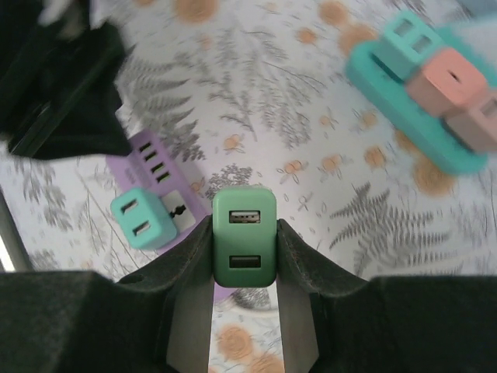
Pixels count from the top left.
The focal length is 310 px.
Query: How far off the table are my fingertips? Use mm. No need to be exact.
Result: ~135 millimetres
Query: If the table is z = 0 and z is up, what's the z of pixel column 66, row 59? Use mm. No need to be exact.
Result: ~141 millimetres
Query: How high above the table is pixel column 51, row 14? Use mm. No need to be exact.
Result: ~164 millimetres
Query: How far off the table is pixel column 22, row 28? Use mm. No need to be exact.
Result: ~161 millimetres
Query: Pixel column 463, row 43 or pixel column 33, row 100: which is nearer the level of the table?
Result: Pixel column 463, row 43
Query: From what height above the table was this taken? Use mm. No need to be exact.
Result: ~285 millimetres
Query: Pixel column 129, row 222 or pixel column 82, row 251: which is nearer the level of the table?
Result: Pixel column 82, row 251
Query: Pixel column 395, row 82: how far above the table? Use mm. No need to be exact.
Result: ~33 millimetres
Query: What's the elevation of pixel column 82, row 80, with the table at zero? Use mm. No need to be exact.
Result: ~145 millimetres
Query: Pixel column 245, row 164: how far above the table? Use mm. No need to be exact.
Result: ~0 millimetres
